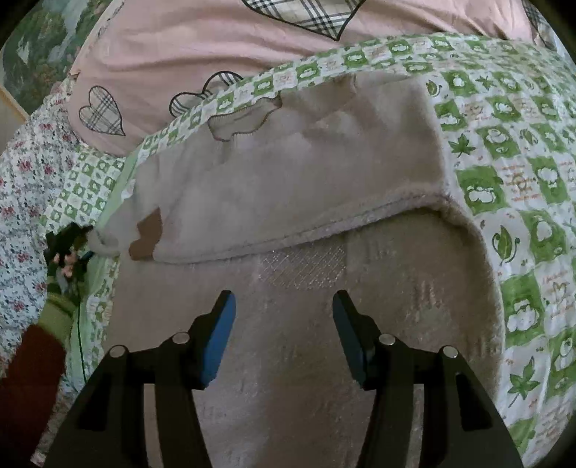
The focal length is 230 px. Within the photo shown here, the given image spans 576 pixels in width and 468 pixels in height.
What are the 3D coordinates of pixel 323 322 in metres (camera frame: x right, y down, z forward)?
(0.025, 0.062, 0.151)

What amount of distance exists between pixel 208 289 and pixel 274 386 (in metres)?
0.115

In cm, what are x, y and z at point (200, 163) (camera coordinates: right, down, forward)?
(-13.3, -10.7, 31.6)

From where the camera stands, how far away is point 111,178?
21.60 inches

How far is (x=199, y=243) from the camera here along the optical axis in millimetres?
240

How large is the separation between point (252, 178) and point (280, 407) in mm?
224

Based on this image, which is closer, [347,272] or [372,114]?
[347,272]

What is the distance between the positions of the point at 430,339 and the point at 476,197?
0.109 metres

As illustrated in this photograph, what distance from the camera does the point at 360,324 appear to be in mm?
85

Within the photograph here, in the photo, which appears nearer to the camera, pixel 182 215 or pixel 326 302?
pixel 326 302

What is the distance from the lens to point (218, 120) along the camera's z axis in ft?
1.140

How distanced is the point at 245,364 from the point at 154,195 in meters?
0.320

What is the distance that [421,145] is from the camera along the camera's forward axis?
0.504 ft

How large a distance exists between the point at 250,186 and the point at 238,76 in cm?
30.2

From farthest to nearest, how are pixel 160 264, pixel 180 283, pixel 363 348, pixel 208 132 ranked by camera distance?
pixel 208 132
pixel 160 264
pixel 180 283
pixel 363 348

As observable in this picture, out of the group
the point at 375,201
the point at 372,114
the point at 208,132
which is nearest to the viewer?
the point at 375,201

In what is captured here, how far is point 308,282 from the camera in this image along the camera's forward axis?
17.1cm

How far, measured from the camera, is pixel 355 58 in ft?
0.887

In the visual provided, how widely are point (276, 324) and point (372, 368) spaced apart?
4.37 inches

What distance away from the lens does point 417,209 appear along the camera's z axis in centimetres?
14.5

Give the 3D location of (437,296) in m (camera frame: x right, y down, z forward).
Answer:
(0.093, 0.038, 0.115)

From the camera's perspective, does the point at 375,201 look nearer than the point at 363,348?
No

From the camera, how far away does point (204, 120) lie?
1.259ft
